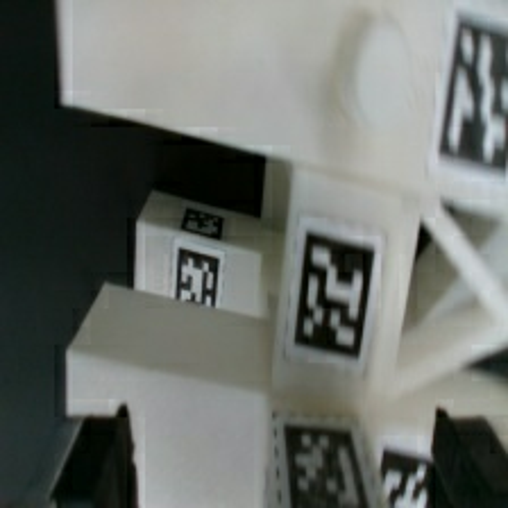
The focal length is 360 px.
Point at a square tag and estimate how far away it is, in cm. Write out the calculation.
Position in the image: (198, 271)
Endpoints: (173, 270), (222, 276)
Apparent span = √((222 - 173)² + (276 - 270)²) = 49 px
Real span ≈ 2.4 cm
Distance = focal length · real span / apparent span = 360 · 2.4 / 49 = 17.6 cm
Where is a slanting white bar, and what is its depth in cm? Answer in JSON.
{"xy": [432, 350], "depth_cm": 10.8}
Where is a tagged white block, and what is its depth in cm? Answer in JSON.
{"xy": [187, 250], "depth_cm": 16.9}
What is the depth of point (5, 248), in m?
0.201
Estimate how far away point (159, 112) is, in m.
0.090
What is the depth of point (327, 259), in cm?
10.0
